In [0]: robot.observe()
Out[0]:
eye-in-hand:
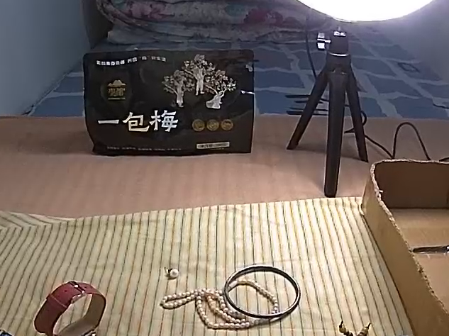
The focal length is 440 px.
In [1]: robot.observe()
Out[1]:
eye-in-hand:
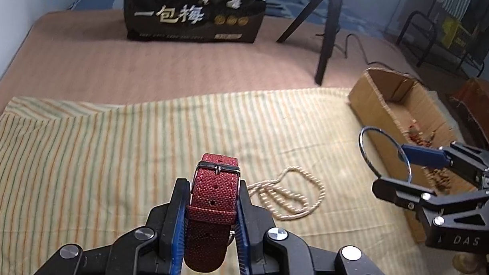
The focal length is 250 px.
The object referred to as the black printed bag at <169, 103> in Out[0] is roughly 23.7 cm long.
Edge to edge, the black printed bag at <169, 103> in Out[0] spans 14.7 cm.
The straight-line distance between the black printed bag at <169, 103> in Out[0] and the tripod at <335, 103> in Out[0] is 22.3 cm.
